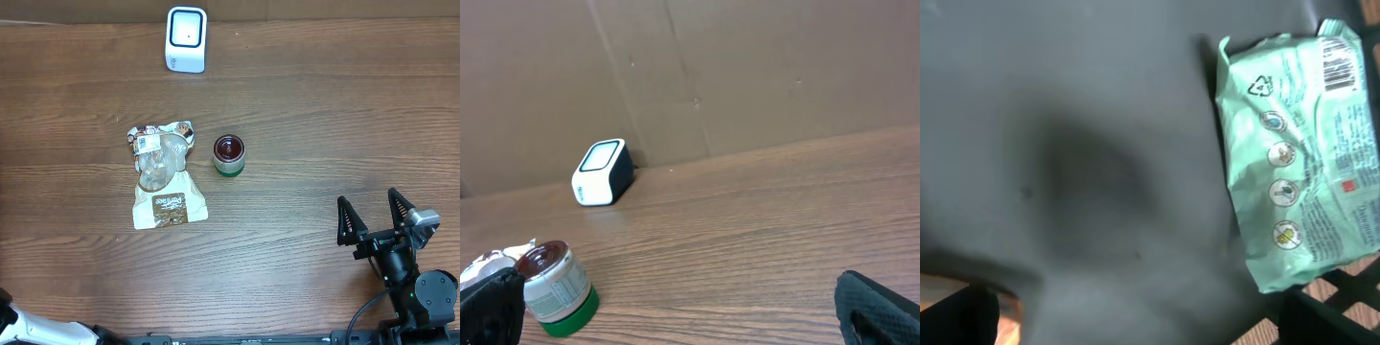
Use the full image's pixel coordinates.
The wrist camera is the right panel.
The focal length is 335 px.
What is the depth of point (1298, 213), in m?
0.148
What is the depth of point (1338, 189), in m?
0.158
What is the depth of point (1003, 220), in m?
0.143
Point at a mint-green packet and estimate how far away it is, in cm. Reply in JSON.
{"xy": [1298, 154], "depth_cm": 15.1}
